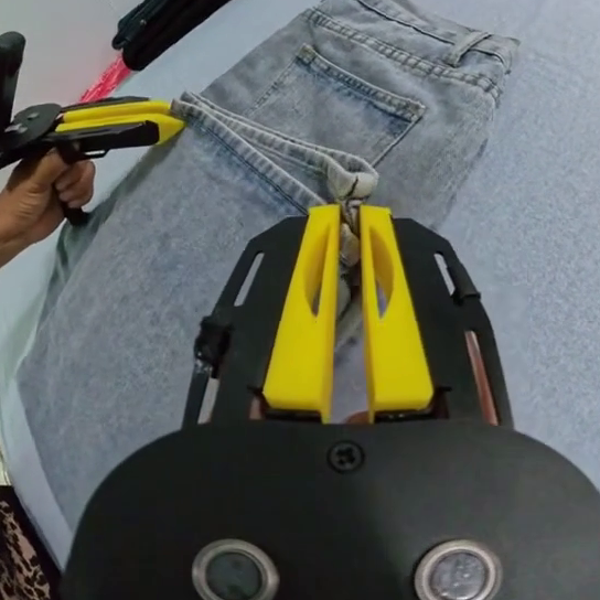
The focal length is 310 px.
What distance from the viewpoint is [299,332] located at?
0.079 m

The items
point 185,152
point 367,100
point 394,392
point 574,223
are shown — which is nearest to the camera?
point 394,392

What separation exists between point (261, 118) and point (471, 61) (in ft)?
0.654

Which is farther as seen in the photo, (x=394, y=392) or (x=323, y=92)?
(x=323, y=92)

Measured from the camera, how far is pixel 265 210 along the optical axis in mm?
231

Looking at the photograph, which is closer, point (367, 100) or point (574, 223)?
point (574, 223)

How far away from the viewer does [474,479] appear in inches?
1.80

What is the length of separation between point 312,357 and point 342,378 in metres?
0.127

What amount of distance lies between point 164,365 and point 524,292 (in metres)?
0.272

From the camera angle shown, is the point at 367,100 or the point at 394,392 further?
the point at 367,100

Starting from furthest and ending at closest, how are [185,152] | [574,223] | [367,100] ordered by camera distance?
[185,152]
[367,100]
[574,223]

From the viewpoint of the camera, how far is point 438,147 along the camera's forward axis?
0.176 metres

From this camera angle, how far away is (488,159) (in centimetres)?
17.2

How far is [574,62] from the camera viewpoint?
14.0cm

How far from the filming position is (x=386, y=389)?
0.066 metres

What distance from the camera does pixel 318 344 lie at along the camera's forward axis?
0.076 meters

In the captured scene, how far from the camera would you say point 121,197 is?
331mm

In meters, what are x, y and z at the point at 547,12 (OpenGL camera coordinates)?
(0.264, 0.294, -0.151)

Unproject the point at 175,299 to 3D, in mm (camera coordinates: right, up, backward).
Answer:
(-107, -3, -258)

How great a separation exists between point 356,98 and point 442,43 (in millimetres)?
100

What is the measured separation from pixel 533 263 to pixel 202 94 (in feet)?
1.191

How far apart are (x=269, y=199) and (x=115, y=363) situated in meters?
0.223

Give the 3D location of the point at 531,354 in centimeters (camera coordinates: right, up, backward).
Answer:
(13.1, -4.0, -14.7)
